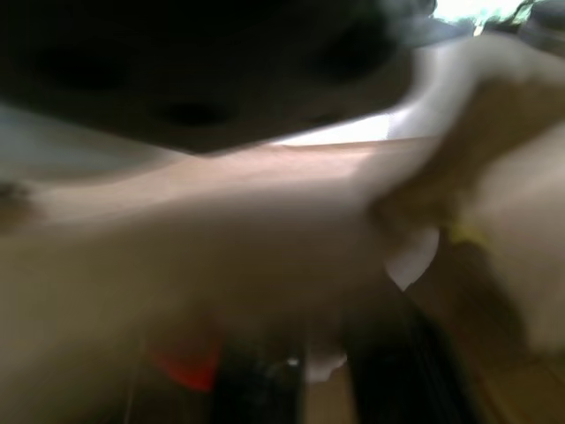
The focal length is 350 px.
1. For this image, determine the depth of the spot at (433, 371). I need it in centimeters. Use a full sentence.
Relative to the camera, the spot at (433, 371) sits at a depth of 6.1 centimeters.
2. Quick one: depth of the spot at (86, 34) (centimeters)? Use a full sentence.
The distance from the camera to the spot at (86, 34) is 3.5 centimeters.
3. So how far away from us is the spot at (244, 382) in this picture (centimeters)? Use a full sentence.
Seen from the camera, the spot at (244, 382) lies at a depth of 6.3 centimeters.
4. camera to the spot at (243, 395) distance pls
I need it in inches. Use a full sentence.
The spot at (243, 395) is at a depth of 2.5 inches.
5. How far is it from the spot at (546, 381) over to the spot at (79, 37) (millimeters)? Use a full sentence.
The real-world distance between the spot at (546, 381) and the spot at (79, 37) is approximately 136 millimeters.
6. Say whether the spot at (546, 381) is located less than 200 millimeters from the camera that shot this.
yes
